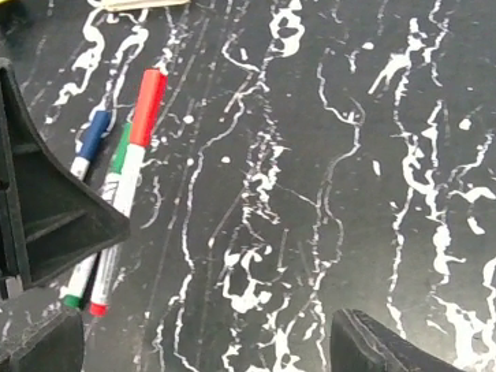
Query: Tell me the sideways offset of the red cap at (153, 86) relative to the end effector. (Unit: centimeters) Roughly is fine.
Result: left 3 centimeters
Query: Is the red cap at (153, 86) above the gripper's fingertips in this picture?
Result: yes
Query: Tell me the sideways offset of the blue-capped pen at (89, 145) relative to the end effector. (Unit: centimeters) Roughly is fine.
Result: left 10 centimeters
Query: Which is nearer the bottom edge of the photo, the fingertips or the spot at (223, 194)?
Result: the fingertips
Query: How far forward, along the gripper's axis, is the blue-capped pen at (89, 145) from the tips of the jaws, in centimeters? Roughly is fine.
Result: about 24 centimeters
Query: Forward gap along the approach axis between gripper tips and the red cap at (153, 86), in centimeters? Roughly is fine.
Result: about 18 centimeters
